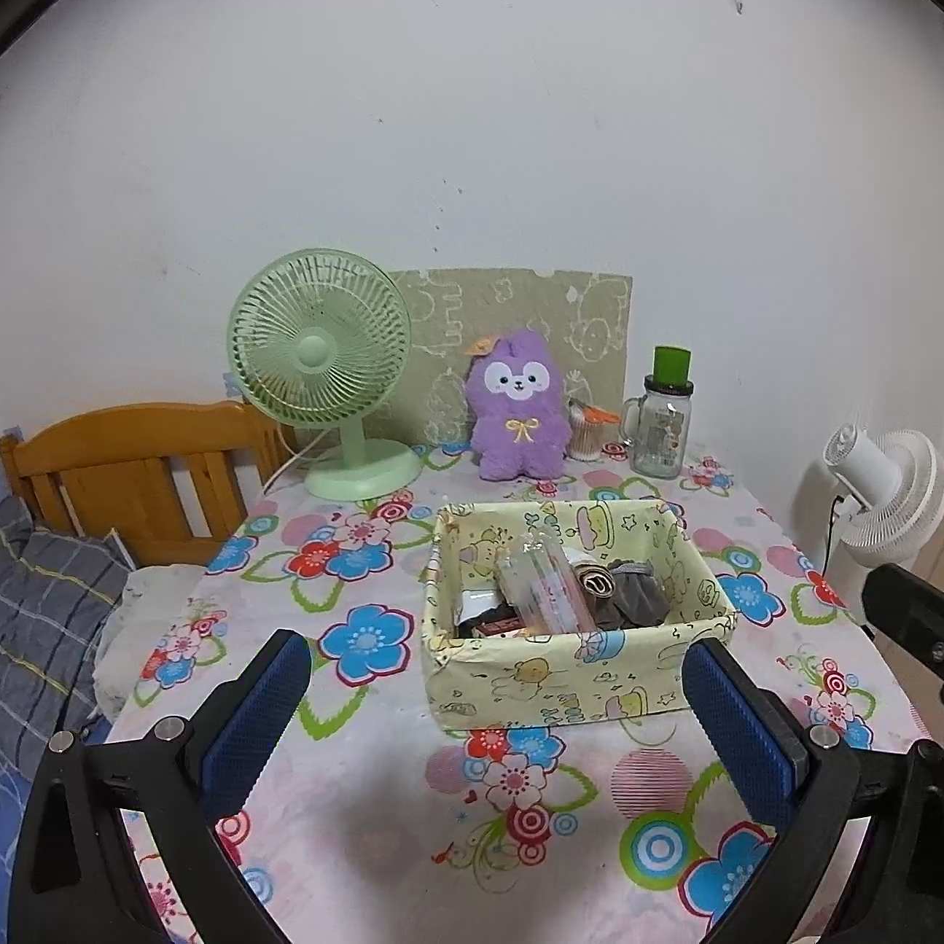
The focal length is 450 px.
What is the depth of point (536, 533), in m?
0.369
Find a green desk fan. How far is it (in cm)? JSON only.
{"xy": [321, 368], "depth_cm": 43.9}
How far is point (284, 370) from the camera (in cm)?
43.6
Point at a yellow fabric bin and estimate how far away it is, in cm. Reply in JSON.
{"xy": [563, 674], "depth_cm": 24.5}
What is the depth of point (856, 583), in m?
0.971
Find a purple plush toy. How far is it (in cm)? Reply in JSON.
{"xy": [519, 412], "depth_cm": 58.7}
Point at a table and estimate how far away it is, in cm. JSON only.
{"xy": [372, 813], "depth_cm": 22.7}
